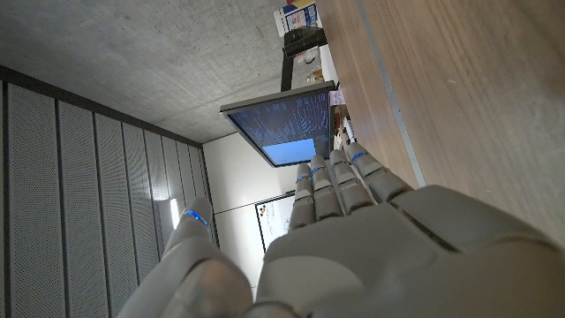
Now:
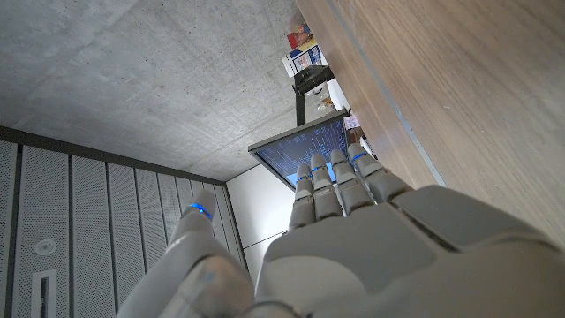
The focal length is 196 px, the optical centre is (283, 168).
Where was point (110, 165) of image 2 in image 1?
[62, 104]
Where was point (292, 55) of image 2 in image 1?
[286, 10]
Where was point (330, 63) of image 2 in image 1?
[326, 27]
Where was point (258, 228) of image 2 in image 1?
[232, 195]
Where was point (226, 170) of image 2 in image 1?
[203, 132]
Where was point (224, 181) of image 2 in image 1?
[200, 143]
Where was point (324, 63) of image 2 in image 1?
[319, 25]
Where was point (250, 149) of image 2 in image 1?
[223, 110]
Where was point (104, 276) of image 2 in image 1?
[50, 227]
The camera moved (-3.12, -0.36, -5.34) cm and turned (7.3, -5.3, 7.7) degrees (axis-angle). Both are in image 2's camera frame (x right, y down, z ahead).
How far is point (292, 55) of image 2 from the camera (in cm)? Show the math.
Match in image 1: (286, 10)
Lens distortion: small, but non-square pixels can throw off triangulation
Estimated depth ≈ 104.5 cm
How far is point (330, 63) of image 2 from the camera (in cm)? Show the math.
Match in image 1: (326, 27)
Lens distortion: small, but non-square pixels can throw off triangulation
Estimated depth ≈ 62.3 cm
